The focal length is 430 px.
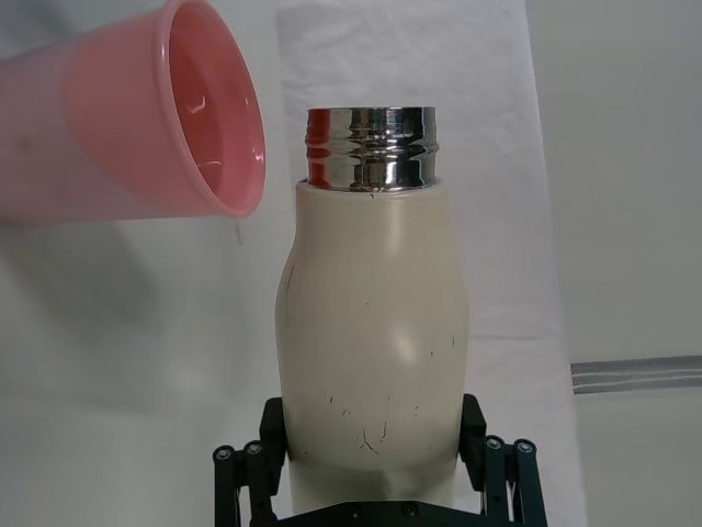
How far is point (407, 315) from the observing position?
13.3 centimetres

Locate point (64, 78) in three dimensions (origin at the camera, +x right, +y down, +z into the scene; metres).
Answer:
(-0.077, -0.051, 0.114)

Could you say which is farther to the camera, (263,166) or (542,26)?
(542,26)

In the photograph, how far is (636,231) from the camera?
2.410 ft

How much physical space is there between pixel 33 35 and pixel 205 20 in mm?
90

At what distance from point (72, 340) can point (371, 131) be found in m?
0.147

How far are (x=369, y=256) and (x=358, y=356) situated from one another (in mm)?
32

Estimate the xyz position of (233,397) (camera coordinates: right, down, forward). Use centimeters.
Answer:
(-8.6, 9.0, 30.5)

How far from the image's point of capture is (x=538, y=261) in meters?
0.525

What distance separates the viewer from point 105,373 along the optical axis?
0.190 m

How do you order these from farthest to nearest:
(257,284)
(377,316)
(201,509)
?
(257,284)
(201,509)
(377,316)

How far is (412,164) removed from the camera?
127 millimetres

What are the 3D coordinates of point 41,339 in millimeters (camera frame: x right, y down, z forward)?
(-117, 26, 160)

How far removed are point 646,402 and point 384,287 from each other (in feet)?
2.627

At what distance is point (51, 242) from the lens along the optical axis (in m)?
0.169

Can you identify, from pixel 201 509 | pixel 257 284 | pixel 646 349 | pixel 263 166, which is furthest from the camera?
pixel 646 349

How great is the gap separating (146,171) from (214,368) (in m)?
0.192

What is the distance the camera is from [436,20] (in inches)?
21.67

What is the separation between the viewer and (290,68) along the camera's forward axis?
0.581 meters

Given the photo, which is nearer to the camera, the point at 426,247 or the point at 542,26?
the point at 426,247

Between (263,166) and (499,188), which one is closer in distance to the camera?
(263,166)

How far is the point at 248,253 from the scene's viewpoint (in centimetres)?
36.1

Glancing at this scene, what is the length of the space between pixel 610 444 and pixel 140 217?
2.774 feet
